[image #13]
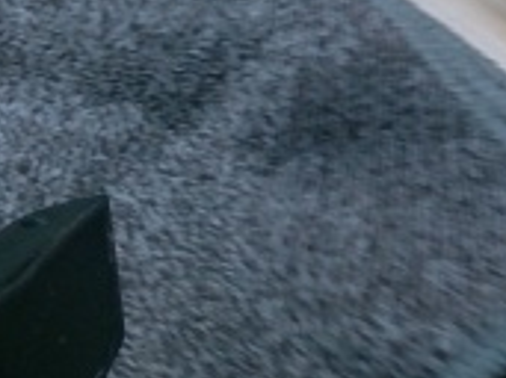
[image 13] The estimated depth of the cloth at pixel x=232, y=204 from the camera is 0.154 metres.
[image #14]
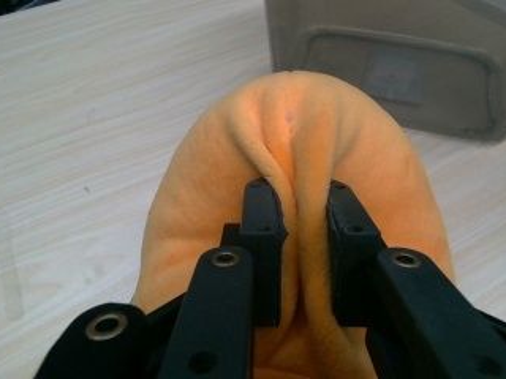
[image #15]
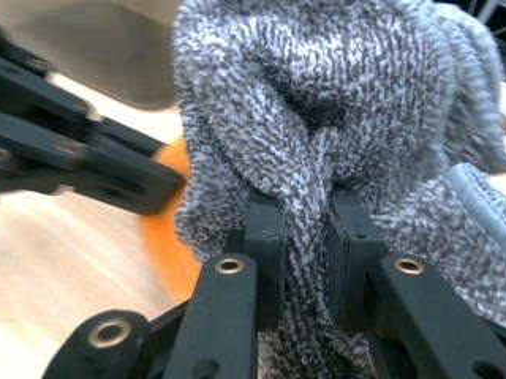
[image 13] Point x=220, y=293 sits 0.144 metres from the camera.
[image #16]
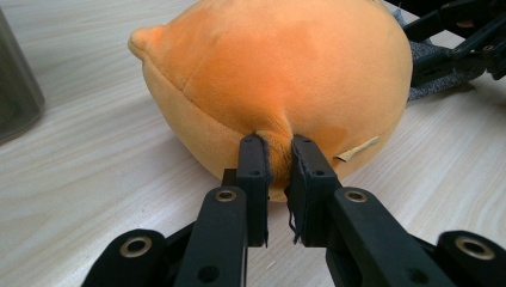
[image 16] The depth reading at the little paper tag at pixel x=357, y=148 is 0.111 metres.
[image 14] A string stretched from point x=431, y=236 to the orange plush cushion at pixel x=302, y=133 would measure 0.055 metres.
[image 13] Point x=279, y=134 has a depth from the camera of 0.157 metres.
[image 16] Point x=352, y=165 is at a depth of 0.127 metres.
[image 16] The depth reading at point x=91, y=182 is 0.152 metres.
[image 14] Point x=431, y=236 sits 0.113 metres from the camera.
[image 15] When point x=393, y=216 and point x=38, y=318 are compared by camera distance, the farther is point x=38, y=318.
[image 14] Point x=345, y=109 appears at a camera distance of 0.123 metres.
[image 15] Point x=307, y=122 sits 0.093 metres from the camera.
